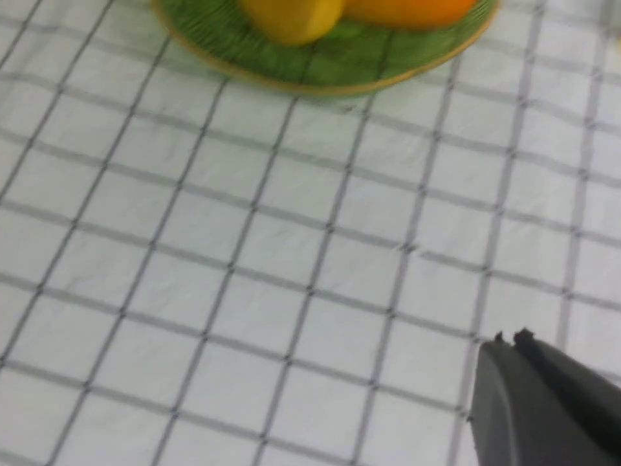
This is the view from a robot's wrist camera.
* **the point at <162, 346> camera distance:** 32.0 cm
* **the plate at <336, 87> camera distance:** 38.0 cm
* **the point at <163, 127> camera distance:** 38.4 cm
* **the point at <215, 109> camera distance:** 39.4 cm
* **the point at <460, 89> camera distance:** 42.0 cm
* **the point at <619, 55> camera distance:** 44.4 cm
